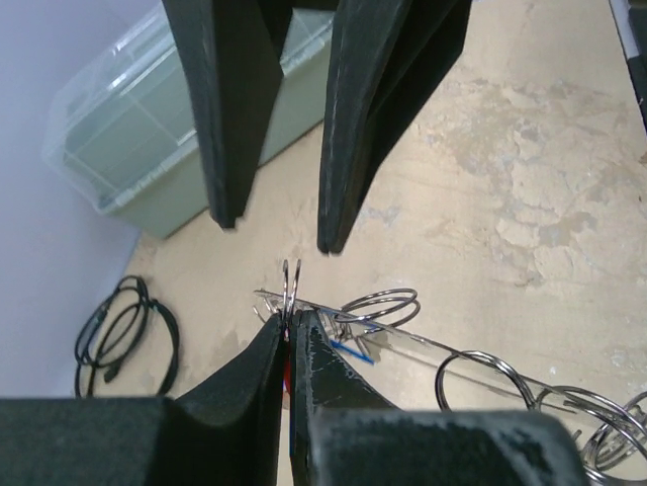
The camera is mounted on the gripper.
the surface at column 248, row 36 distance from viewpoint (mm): 110
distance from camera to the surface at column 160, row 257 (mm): 675
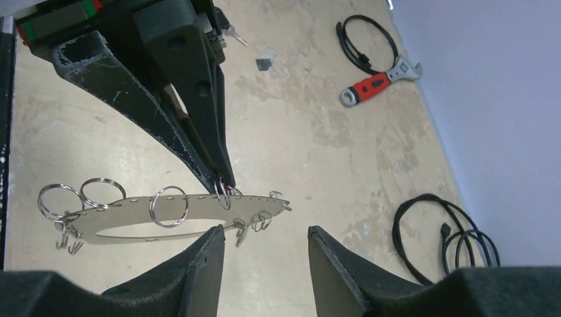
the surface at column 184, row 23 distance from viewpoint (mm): 121
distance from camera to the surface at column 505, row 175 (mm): 602
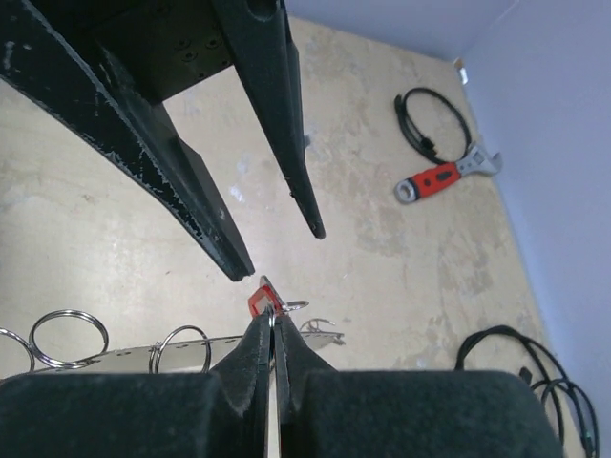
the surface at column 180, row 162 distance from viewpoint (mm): 131
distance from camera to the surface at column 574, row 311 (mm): 620
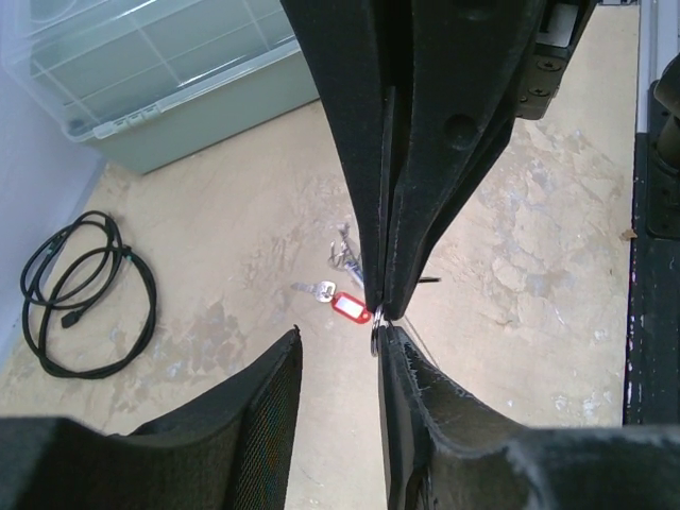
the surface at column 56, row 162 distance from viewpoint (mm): 669
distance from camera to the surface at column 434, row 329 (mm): 468
